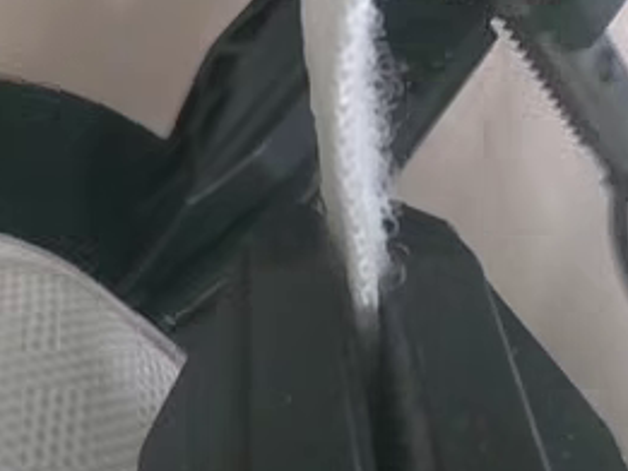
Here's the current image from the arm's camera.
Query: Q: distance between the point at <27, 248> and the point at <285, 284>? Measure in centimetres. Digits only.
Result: 4.2
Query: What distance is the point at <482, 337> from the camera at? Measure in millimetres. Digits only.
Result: 70
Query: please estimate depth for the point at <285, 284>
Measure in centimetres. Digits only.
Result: 7.3
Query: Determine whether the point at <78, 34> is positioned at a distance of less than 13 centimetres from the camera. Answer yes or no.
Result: No
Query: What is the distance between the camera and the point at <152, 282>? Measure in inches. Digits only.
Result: 5.8
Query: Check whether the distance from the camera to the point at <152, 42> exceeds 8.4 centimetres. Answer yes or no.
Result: Yes
